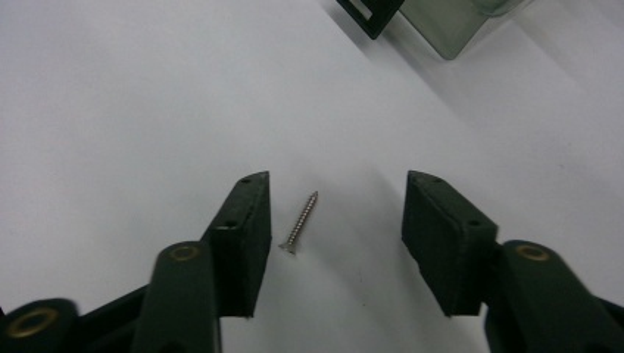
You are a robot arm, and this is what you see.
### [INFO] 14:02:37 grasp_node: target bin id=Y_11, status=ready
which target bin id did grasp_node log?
Y_11

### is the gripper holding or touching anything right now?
no, nothing

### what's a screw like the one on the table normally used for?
fastening things together

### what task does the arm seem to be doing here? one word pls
Picking

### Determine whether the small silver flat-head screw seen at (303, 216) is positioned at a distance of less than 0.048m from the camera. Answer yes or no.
no

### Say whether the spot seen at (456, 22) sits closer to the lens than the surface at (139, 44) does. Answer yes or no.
yes

